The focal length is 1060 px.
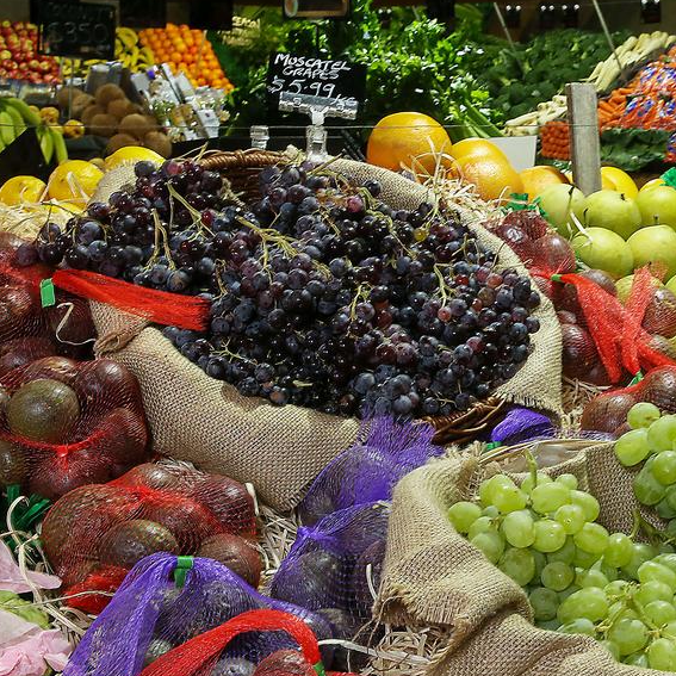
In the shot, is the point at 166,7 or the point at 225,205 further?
the point at 166,7

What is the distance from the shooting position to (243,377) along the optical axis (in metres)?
2.03

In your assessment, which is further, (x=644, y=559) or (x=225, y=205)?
(x=225, y=205)

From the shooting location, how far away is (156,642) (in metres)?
1.41

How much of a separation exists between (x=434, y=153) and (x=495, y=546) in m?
1.80

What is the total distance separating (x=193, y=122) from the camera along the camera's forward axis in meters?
4.71

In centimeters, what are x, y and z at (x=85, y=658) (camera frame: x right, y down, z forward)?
(-33, 42, 137)

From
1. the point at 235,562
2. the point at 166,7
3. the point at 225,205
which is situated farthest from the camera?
the point at 166,7

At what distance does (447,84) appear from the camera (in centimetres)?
486

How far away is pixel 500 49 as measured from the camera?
22.0 ft

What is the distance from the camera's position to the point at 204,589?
4.74 feet

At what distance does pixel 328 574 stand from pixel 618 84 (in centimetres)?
500

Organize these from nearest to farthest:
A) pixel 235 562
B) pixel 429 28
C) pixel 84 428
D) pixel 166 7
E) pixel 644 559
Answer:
pixel 644 559 → pixel 235 562 → pixel 84 428 → pixel 429 28 → pixel 166 7

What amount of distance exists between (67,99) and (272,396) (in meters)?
3.84

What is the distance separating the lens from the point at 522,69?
6.46 meters

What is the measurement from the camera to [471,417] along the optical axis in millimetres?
2042

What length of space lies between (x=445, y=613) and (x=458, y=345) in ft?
3.34

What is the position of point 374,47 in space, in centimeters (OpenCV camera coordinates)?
(18, -139, 508)

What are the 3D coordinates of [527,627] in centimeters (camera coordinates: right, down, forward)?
(20, 31, 113)

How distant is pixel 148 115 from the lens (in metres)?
4.67

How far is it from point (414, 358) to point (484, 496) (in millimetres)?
675

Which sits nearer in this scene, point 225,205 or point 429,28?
point 225,205

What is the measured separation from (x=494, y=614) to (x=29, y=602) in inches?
32.3
